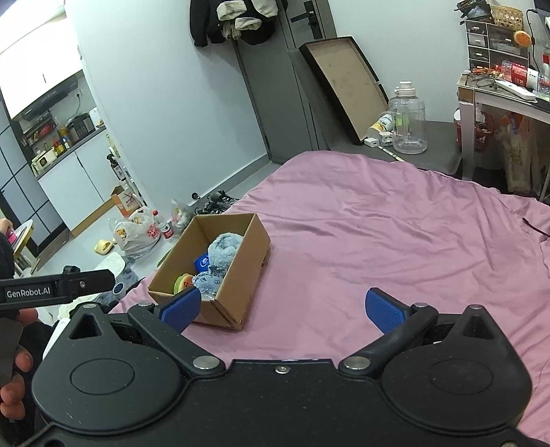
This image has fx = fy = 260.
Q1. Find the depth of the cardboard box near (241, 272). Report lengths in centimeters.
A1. 40.0 centimeters

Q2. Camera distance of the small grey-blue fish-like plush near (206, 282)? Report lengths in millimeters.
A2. 394 millimeters

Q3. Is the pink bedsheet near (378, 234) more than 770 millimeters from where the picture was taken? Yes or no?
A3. no

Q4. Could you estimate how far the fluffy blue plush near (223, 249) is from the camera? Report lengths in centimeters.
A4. 44.2 centimeters

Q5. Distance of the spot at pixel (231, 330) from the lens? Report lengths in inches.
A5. 15.6 inches

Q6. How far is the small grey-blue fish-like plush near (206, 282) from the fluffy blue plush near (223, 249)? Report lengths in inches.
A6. 2.8 inches

